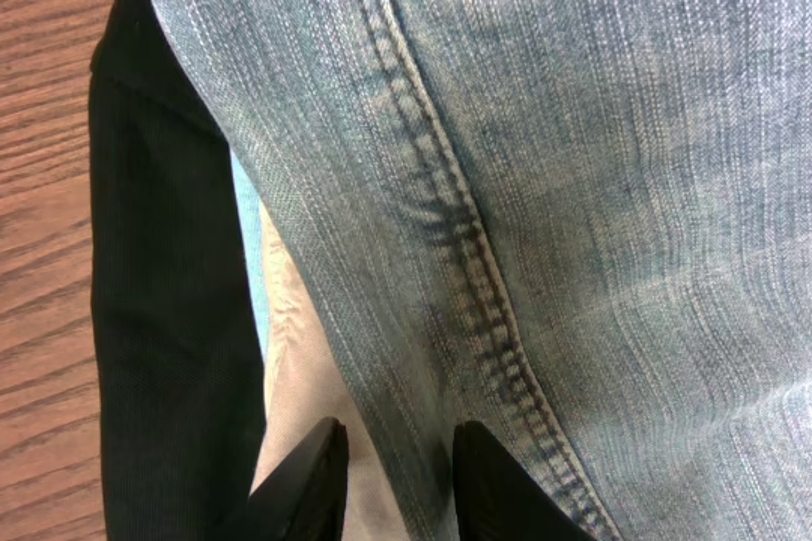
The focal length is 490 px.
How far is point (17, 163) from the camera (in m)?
0.149
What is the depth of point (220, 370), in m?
0.143
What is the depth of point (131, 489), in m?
0.145
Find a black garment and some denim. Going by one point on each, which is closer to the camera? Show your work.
Black garment: at (178, 347), depth ~ 14.2 cm
Denim: at (665, 368), depth ~ 11.2 cm
Compare the depths: 11.2 < 14.2
Answer: denim
